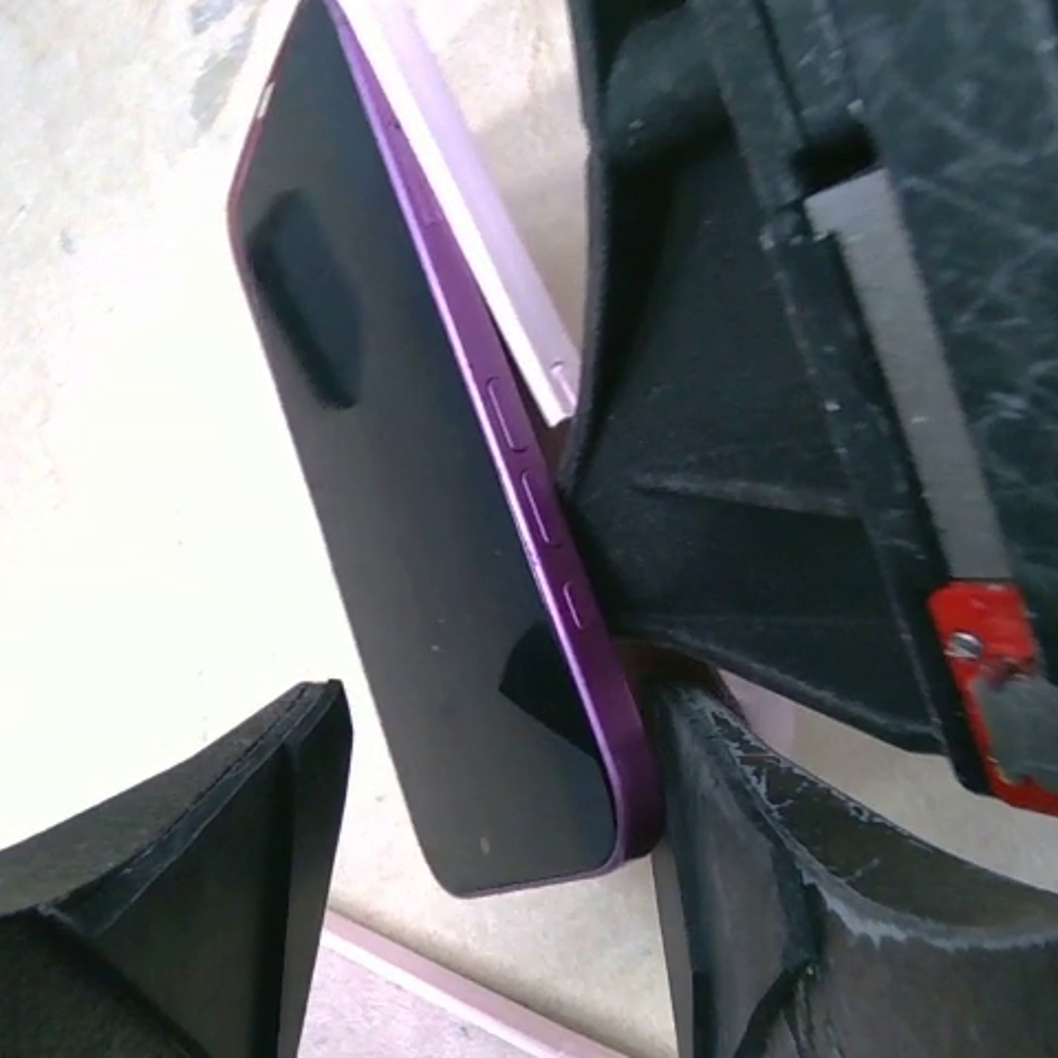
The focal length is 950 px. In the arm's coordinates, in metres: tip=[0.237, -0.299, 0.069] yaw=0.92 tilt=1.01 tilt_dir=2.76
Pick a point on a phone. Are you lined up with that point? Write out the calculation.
Phone: pixel (426, 574)
Going straight down, the gripper lands at: (497, 698)
Offset right in the picture ≈ -0.012 m
Offset up in the picture ≈ 0.020 m
Picture right, in the arm's axes = (cos(yaw), sin(yaw)) = (cos(0.92), sin(0.92)) = (0.606, 0.796)
Picture up, in the arm's axes = (-sin(yaw), cos(yaw)) = (-0.796, 0.606)
Move = offset right × picture right + offset up × picture up = -0.012 × (0.606, 0.796) + 0.020 × (-0.796, 0.606) = (-0.023, 0.003) m
New position = tip + move = (0.237, -0.299) + (-0.023, 0.003) = (0.214, -0.296) m
Length of the move = √((-0.023)² + 0.003²) = 0.023 m
Lined up (within 0.02 m)? 0.023 ≥ 0.02, so no
